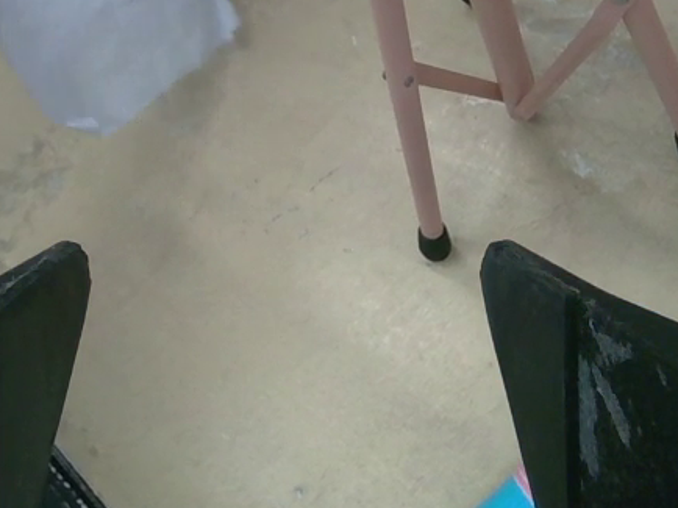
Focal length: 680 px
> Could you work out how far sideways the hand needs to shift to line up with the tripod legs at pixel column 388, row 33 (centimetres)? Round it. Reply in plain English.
The sideways correction needed to align the end effector with the tripod legs at pixel column 388, row 33 is 4 cm to the right.
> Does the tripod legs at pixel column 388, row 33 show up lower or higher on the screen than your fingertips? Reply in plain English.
The tripod legs at pixel column 388, row 33 is higher in the photo.
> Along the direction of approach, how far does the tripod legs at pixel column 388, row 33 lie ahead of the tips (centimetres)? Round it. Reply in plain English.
Along the tool axis, the tripod legs at pixel column 388, row 33 sit beyond the tool tip by 14 cm.
